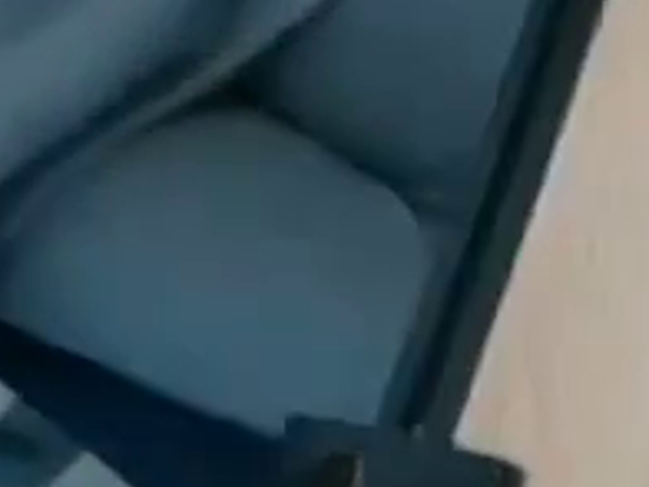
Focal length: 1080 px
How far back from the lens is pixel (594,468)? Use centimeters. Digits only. 21.6
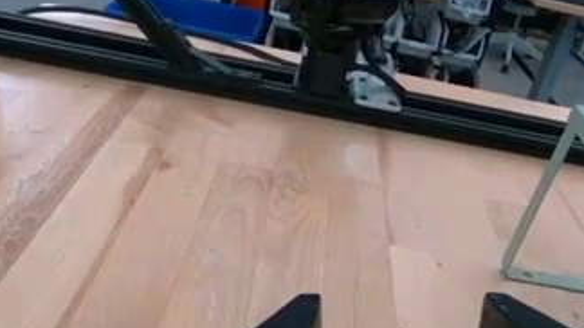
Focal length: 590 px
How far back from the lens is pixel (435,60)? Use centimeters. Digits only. 217.5
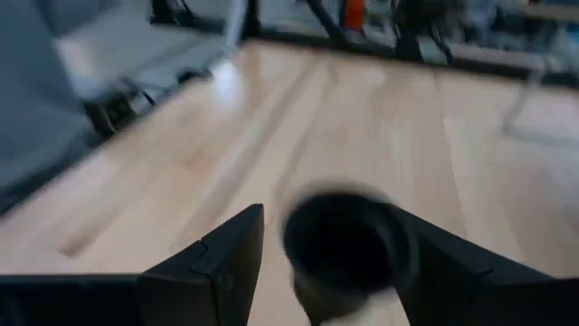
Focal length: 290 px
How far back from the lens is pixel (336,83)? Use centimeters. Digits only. 55.3
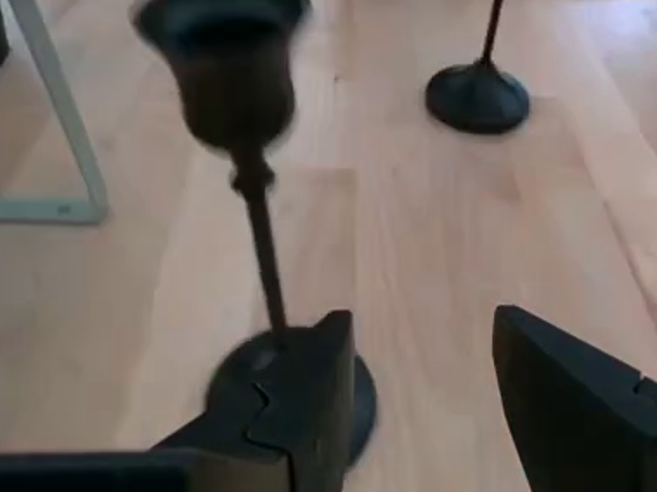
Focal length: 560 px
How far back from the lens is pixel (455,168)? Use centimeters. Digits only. 32.8
